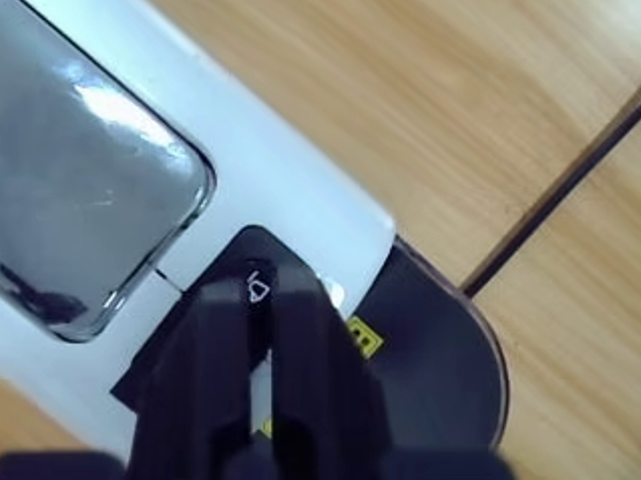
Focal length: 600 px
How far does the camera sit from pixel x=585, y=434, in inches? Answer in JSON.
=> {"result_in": 14.5}
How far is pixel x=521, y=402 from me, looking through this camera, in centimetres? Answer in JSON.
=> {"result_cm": 36.3}
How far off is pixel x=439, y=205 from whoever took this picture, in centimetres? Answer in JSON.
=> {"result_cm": 36.3}
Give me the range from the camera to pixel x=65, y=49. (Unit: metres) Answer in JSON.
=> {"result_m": 0.126}
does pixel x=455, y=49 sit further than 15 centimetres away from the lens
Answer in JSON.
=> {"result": true}
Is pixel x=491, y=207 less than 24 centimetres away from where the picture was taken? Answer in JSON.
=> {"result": false}
